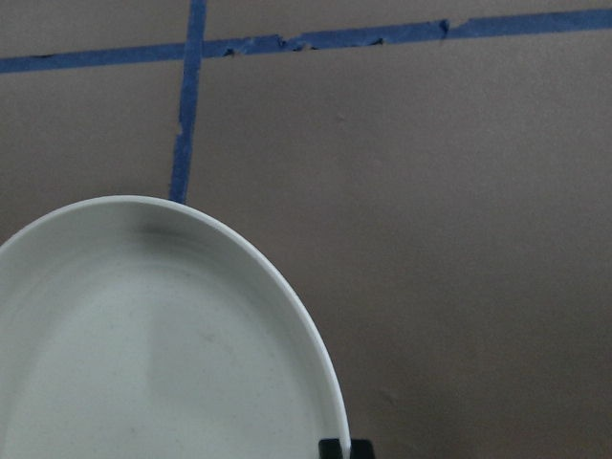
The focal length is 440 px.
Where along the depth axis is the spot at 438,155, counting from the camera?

Approximately 19.4 cm

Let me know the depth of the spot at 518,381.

Approximately 17.2 cm

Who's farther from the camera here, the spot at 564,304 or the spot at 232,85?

The spot at 232,85

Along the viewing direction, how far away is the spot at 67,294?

Approximately 21.2 cm

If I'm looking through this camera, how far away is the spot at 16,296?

Approximately 20.9 cm

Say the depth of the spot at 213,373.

Approximately 19.5 cm

